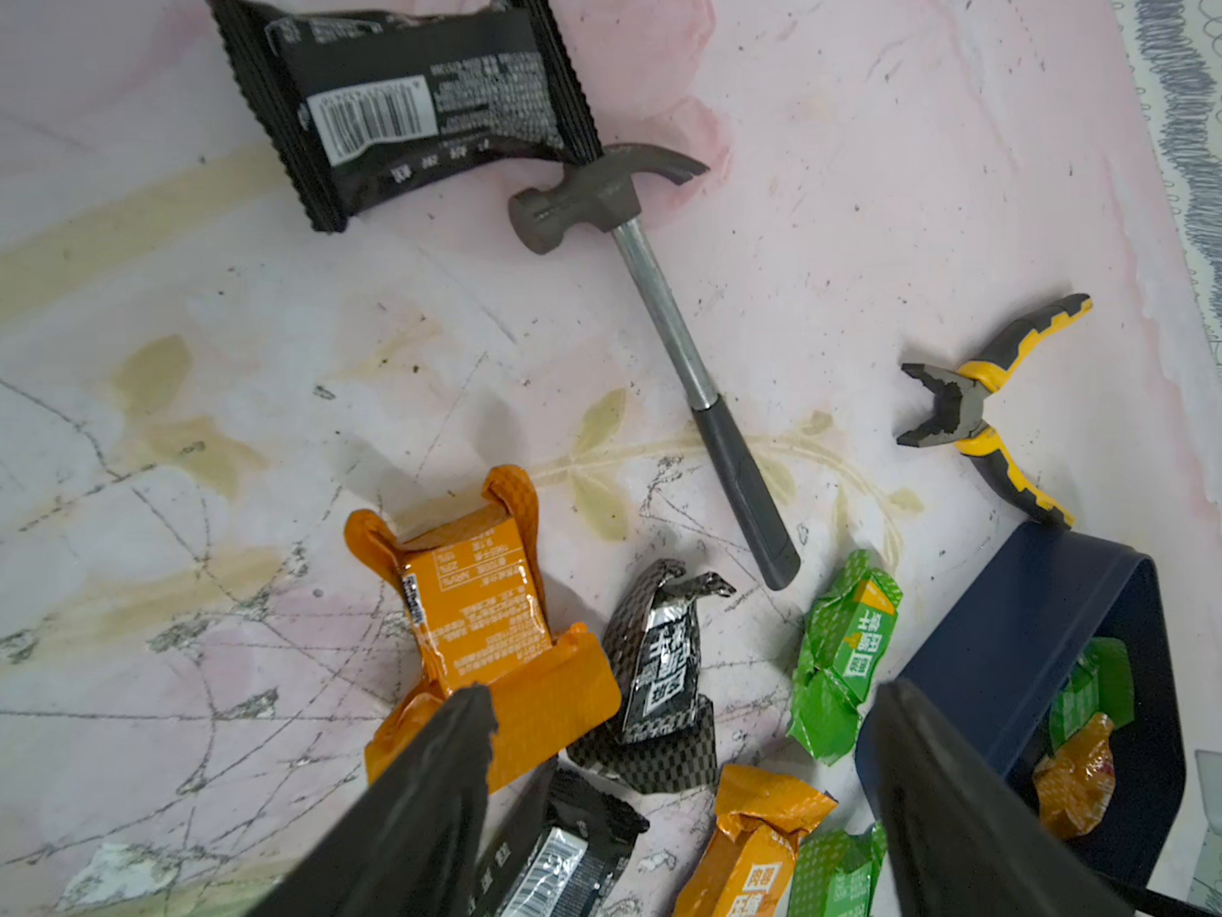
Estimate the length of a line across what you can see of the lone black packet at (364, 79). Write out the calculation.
Real span ≈ 7.7 cm
Opposite edges: (253, 111), (557, 25)
Span in the image = √((557 - 253)² + (111 - 25)²) = 316 px
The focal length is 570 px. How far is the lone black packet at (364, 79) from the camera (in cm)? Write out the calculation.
Depth = focal length · real span / span in the image = 570 · 7.7 / 316 = 13.9 cm
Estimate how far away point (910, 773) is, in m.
0.083
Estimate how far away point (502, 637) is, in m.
0.163
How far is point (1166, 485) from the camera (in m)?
0.464
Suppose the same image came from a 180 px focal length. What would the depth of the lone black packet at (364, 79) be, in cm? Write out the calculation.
Depth = focal length · real span / span in the image = 180 · 7.7 / 316 = 4.4 cm
